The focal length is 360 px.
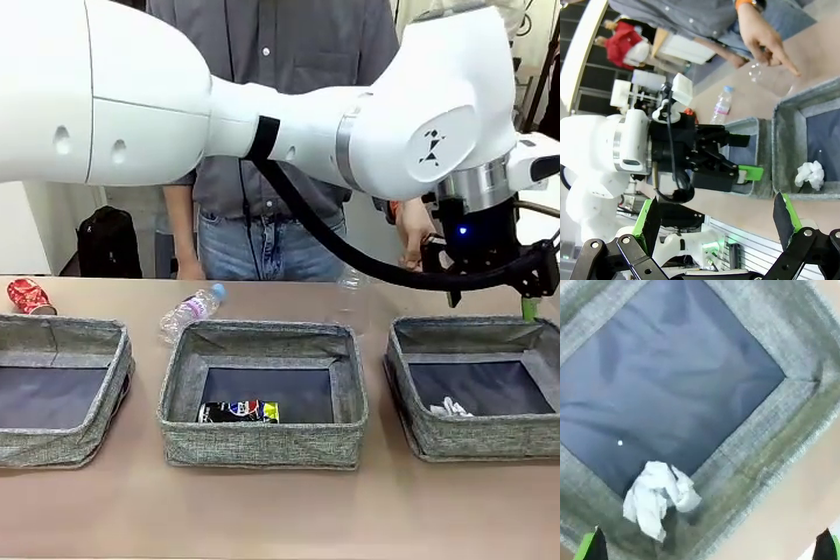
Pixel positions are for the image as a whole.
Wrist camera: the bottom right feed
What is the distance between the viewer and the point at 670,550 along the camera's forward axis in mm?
319

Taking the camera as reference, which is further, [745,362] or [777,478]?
[745,362]

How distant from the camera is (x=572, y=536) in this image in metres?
0.251

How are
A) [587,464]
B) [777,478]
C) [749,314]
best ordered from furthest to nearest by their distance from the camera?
[749,314] > [587,464] > [777,478]

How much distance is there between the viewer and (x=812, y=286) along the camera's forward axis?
283 mm

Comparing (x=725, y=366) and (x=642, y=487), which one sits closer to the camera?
(x=642, y=487)

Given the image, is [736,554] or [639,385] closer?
[639,385]

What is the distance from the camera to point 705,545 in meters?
0.285

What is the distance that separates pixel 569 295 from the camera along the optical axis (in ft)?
0.789

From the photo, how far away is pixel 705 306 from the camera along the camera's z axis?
1.118ft

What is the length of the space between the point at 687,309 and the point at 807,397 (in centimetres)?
14.7

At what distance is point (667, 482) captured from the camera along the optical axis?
303mm

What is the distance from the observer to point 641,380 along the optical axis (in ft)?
1.089

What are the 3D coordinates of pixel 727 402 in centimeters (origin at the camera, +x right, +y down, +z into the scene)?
(2.7, -1.7, 35.3)

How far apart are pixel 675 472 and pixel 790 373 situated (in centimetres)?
15.5

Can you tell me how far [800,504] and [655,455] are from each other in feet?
0.565

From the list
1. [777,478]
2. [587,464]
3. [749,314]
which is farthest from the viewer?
[749,314]

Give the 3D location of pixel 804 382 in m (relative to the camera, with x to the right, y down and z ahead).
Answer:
(0.106, -0.040, 0.361)

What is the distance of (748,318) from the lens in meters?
0.351

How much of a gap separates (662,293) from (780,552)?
0.990ft

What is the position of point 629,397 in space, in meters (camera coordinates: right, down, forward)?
(-0.064, -0.021, 0.330)

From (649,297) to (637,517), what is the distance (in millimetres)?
200

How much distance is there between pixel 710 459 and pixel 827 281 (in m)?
0.239
